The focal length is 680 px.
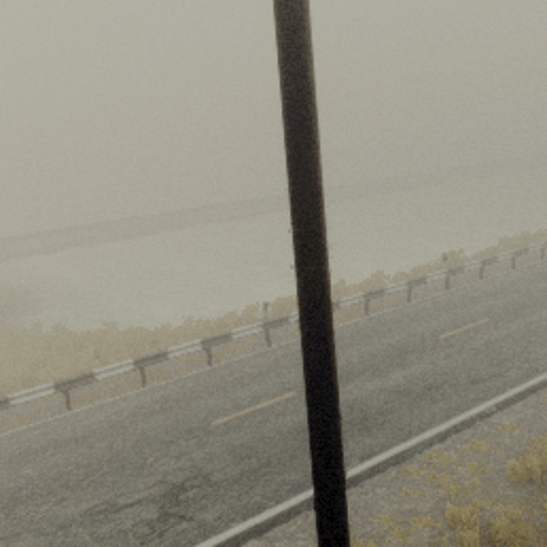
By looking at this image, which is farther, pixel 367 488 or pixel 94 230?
pixel 94 230

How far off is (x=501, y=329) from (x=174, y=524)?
1156 cm

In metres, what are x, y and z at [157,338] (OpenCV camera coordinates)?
(-3.69, 2.15, 22.24)

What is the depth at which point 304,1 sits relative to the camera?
450 centimetres

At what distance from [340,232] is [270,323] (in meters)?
26.6

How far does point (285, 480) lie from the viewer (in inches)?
481

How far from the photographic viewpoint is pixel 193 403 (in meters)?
16.1

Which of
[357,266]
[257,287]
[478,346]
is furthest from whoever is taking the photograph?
[357,266]

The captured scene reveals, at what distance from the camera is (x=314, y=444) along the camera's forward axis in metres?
5.17

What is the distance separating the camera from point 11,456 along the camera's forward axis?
47.2 ft

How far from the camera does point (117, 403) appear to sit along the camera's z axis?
16.8m

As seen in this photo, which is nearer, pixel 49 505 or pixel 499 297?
pixel 49 505

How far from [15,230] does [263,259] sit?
3380 centimetres

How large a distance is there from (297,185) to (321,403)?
1.64m

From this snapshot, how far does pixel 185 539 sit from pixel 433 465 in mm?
4699

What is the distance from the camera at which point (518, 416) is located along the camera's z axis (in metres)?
14.1

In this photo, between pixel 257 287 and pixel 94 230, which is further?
pixel 94 230

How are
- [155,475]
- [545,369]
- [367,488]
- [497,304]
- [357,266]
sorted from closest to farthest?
[367,488], [155,475], [545,369], [497,304], [357,266]

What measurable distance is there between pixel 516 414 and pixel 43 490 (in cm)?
962

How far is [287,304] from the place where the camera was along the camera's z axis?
23.5 m
